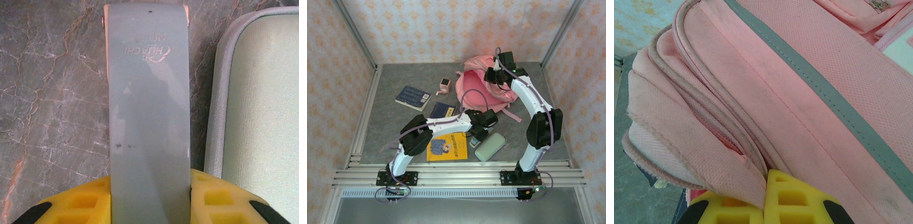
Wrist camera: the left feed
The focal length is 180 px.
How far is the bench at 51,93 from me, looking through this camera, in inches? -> 5
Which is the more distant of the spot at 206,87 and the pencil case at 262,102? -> spot at 206,87
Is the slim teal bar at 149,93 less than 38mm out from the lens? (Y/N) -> N
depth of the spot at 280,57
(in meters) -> 0.08
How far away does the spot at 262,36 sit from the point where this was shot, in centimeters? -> 8
